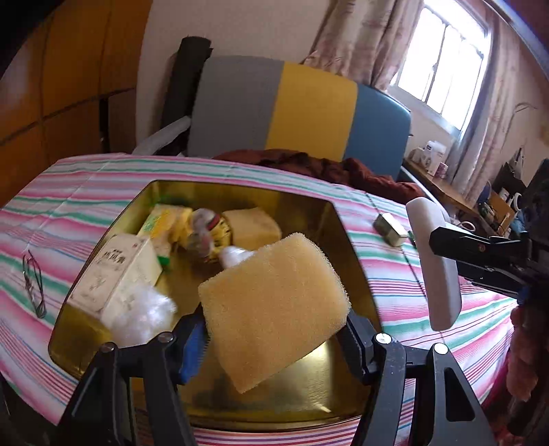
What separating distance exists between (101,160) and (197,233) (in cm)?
46.7

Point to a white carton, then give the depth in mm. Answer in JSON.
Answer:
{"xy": [116, 274], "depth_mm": 139}

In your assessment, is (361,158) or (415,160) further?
(415,160)

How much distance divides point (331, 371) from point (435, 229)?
15.4 centimetres

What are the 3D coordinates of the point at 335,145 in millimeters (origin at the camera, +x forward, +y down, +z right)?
(912, -450, 299)

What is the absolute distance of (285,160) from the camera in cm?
67.5

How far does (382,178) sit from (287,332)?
2.510 feet

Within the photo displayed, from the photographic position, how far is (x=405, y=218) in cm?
47.0

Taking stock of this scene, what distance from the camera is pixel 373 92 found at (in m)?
0.794

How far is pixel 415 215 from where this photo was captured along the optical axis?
4.68 inches

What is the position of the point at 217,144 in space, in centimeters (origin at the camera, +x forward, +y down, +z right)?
(89.5, -44.4, -26.0)

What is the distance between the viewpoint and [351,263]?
8.78 inches

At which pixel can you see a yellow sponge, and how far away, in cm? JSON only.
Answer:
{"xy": [274, 305], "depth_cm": 8.8}

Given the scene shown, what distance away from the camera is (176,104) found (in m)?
0.830

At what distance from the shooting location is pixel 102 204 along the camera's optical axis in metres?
0.274

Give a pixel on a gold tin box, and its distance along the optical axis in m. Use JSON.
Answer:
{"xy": [329, 219], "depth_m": 0.297}

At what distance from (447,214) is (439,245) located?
0.902 metres

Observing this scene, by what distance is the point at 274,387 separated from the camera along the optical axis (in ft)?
0.490

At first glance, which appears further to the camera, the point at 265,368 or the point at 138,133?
the point at 138,133

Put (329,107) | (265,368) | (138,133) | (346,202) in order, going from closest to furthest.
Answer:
(265,368)
(346,202)
(329,107)
(138,133)
